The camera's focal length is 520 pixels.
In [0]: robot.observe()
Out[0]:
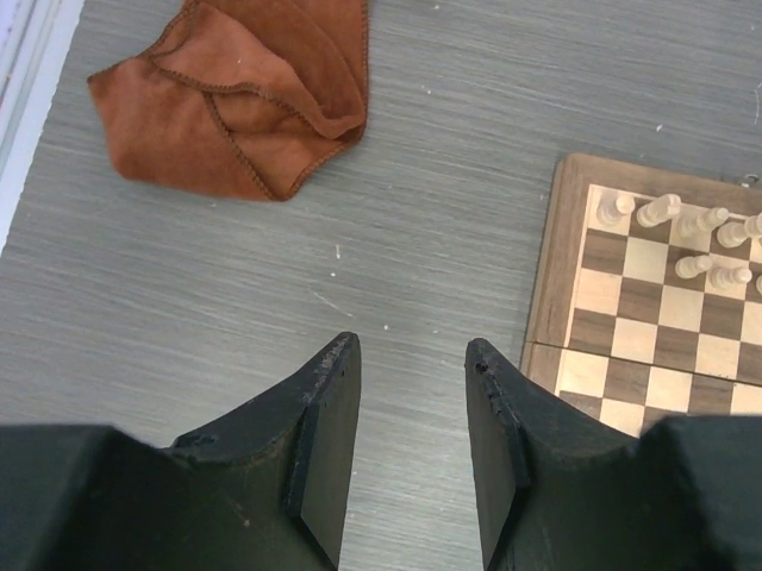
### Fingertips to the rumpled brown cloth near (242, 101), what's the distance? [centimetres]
I'd put it at 27.3 cm.

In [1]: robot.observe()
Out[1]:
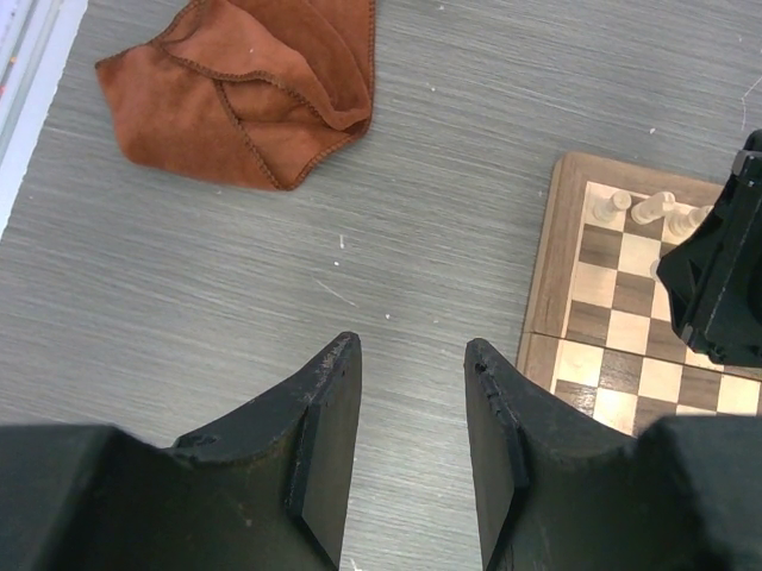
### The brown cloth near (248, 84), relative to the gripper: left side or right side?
Left!

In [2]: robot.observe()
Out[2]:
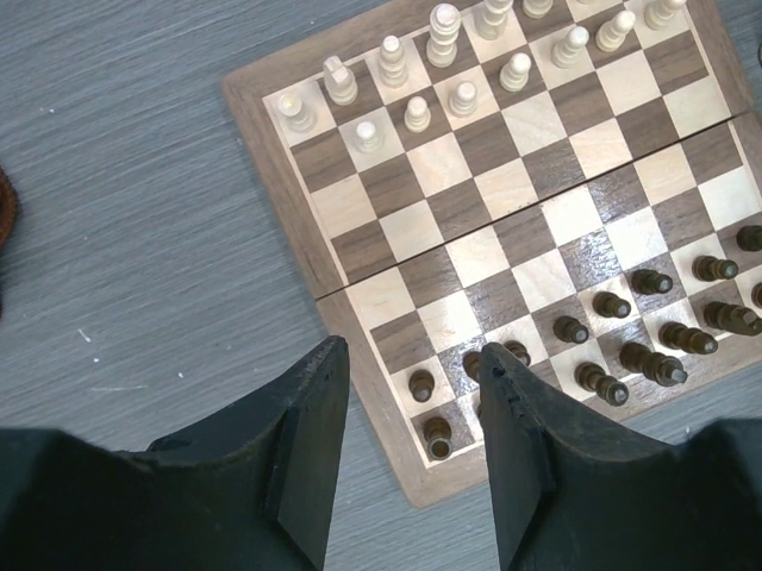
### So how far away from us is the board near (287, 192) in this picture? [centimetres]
Roughly 30.4 cm.

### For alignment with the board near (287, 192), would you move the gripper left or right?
I'd say left.

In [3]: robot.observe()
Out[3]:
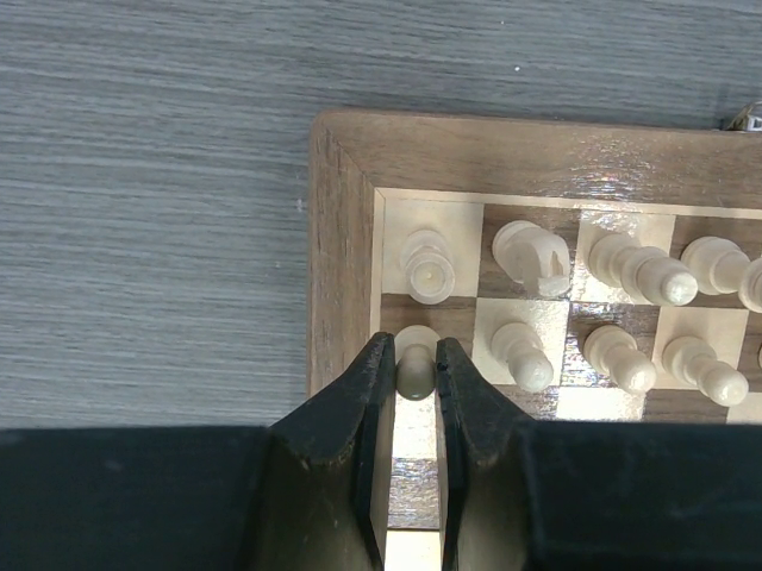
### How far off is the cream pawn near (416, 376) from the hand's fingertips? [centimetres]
About 1.2 cm from the cream pawn near (416, 376).

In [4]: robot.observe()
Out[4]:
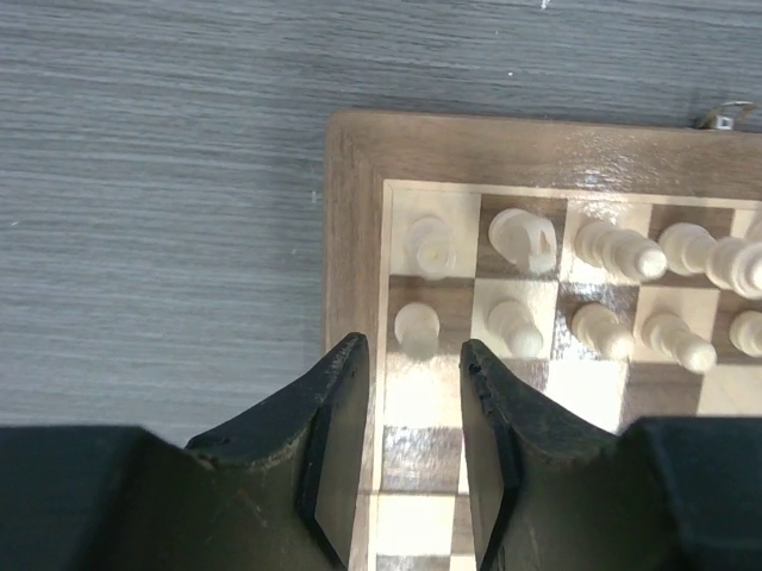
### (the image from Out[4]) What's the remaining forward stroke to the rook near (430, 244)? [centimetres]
Estimated 4.2 cm.

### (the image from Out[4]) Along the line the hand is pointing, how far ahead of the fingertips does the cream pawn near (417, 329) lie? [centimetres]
Something like 2.7 cm.

